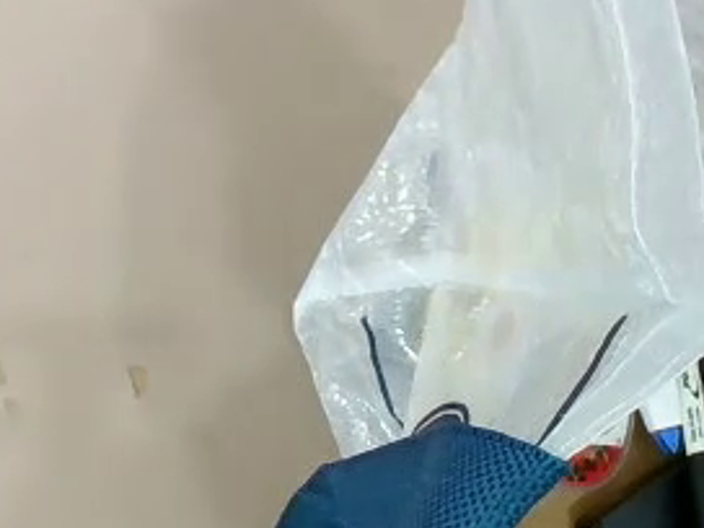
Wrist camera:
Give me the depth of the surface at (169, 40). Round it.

40 cm

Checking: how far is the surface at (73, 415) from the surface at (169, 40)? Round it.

16 cm

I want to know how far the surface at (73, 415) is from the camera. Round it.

37 cm

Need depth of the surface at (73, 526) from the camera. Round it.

37 cm

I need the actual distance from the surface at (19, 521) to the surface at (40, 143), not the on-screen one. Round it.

16 cm

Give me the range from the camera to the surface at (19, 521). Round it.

36 cm

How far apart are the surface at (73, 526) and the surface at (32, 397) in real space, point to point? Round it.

6 cm

